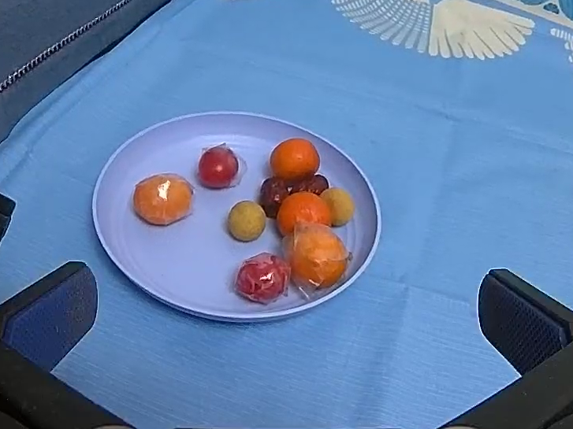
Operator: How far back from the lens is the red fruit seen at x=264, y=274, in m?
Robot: 0.347
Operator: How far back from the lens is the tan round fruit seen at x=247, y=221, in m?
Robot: 0.390
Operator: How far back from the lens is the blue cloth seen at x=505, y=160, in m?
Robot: 0.502
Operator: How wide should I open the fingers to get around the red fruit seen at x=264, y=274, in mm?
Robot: 30
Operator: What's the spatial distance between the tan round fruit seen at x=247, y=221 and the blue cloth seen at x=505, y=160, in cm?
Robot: 25.0
